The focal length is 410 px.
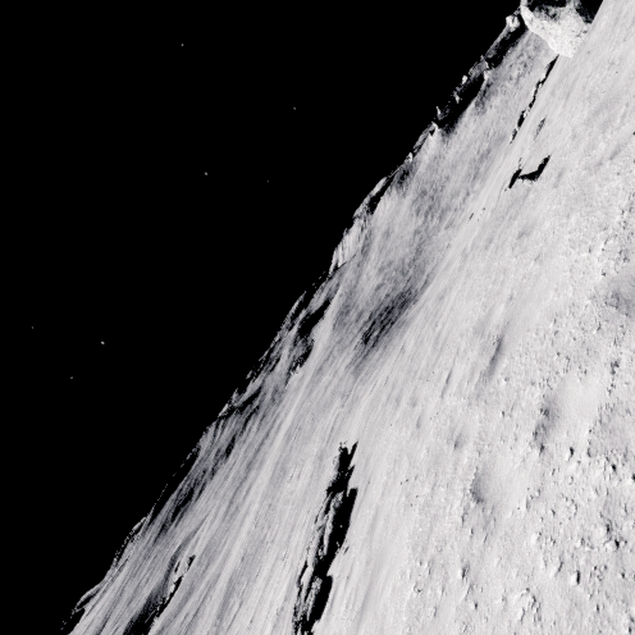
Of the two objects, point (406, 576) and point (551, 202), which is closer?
point (406, 576)

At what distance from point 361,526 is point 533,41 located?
8098cm

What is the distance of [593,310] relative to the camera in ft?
13.0

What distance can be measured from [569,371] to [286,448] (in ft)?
155

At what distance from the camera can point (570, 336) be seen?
4.12 m

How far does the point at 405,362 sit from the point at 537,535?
12.6 metres

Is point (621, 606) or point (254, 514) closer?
point (621, 606)

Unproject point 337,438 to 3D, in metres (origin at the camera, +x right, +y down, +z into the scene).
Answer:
(1.22, 7.79, 25.65)

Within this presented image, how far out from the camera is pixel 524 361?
488cm

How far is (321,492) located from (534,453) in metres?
20.0

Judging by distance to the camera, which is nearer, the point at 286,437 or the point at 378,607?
the point at 378,607

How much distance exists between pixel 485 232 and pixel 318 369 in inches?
2564

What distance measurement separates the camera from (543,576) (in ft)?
8.66

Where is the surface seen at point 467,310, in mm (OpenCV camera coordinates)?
(3366, -103, 9587)

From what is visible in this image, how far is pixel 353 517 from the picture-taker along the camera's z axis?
10065mm

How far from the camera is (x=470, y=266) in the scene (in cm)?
1300

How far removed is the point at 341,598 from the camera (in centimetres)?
760

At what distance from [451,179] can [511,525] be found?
76283 millimetres

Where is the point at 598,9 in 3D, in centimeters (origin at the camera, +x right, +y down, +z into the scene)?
(885, -967, 1461)

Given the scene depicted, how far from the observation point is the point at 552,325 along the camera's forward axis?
15.3 ft

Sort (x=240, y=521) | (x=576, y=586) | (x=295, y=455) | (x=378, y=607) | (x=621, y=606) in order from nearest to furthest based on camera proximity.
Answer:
(x=621, y=606)
(x=576, y=586)
(x=378, y=607)
(x=295, y=455)
(x=240, y=521)

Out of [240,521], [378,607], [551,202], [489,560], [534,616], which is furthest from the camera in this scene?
[240,521]

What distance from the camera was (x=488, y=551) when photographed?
3428 mm
